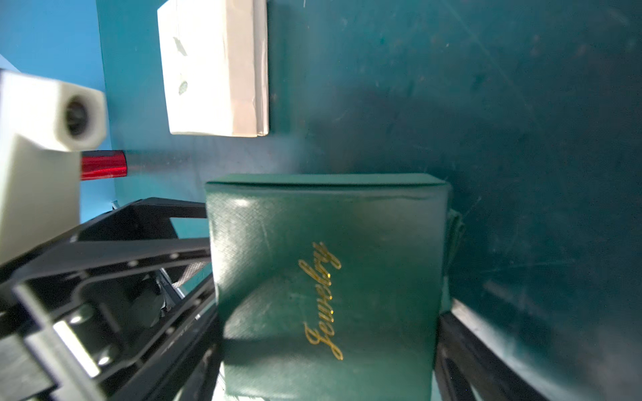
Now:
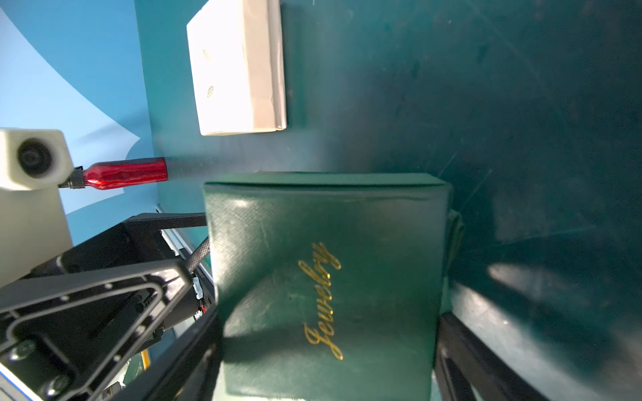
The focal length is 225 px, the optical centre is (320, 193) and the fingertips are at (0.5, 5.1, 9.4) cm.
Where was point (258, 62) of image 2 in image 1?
[240, 61]
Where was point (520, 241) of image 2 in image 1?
[505, 269]
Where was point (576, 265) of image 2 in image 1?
[556, 294]
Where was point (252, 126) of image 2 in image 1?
[231, 130]
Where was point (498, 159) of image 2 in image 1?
[487, 188]
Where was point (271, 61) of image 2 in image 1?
[254, 62]
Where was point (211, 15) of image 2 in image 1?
[188, 3]
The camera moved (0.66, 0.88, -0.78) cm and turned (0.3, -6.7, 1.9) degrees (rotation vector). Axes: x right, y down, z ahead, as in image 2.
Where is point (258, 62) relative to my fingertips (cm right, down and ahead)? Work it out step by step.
Same point in image 1: (240, 61)
Lens distortion: small
Without the rotation = (240, 61) rotated by (-0.3, 6.7, -1.9) degrees = (265, 69)
Parallax in x = 265 - 258 = 7 px, too small to triangulate
Depth by eye: about 15.2 cm
Right of the camera: about -4.2 cm
Down from the camera: about -8.2 cm
Offset = (right, down, depth) - fingertips = (-4.2, -8.2, 15.2) - (0.5, 5.1, 9.4) = (-4.7, -13.3, 5.8) cm
Between the fingers? no
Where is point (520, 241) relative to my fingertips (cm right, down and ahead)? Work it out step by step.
Same point in image 1: (505, 269)
Lens distortion: small
Without the rotation = (505, 269) rotated by (-0.3, 6.7, -1.9) degrees = (557, 272)
Parallax in x = 557 - 520 = 37 px
Pixels from centre = 557 - 320 = 237 px
Depth = (focal length * move right - pixels from centre * move ahead) / parallax = (225 * 0.66 - 237 * (-0.78)) / 37 = (148.5 - (-184.86)) / 37 = 333.36 / 37 = 9.0 cm
Right of the camera = (x - centre x) * depth / focal length = (520 - 320) * 9.0 / 225 = 8.0 cm
Down from the camera = (y - centre y) * depth / focal length = (241 - 193) * 9.0 / 225 = 1.9 cm
Offset = (right, down, depth) - fingertips = (8.0, 1.9, 9.0) - (0.5, 5.1, 9.4) = (7.5, -3.2, -0.4) cm
Between the fingers? no
